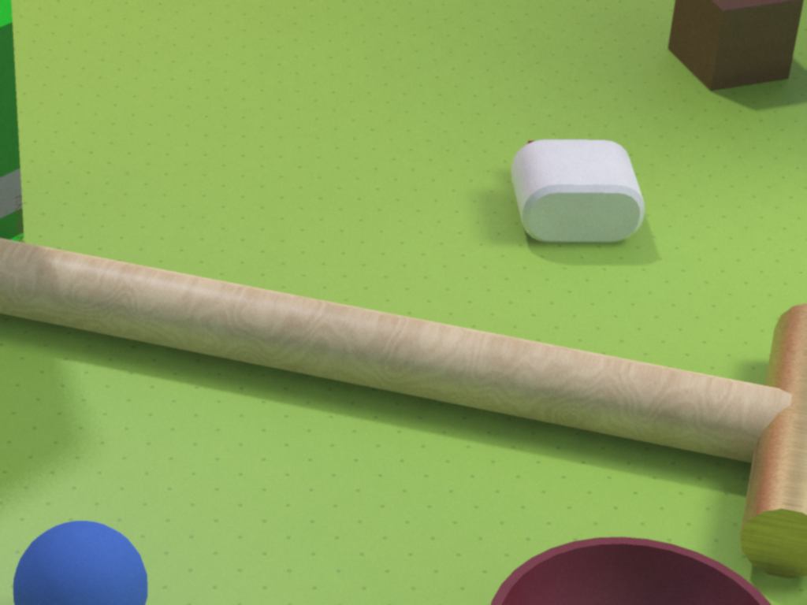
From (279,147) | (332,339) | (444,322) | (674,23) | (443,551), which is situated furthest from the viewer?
(674,23)

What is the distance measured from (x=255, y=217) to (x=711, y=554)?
0.228m

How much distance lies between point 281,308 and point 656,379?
124mm

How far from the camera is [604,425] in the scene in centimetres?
66.3

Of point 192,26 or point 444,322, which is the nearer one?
point 444,322

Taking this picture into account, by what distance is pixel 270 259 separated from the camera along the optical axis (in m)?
0.745

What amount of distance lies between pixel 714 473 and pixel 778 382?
3.6 cm

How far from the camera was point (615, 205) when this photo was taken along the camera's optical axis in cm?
75.5

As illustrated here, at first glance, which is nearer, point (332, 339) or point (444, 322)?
point (332, 339)

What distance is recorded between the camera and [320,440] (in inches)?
26.12

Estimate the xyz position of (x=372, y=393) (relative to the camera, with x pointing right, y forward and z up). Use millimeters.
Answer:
(-10, 685, -30)

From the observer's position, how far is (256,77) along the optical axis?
85.1 centimetres

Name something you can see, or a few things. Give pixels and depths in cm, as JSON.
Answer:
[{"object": "plug", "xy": [577, 191], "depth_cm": 75.0}]

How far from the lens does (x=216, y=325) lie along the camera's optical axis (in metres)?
0.679

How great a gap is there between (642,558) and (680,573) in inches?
0.45

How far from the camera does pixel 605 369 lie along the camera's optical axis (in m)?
0.661

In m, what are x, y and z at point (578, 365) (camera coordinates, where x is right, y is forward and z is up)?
(0.056, 0.662, -0.020)

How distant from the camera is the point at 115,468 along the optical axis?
2.120 feet
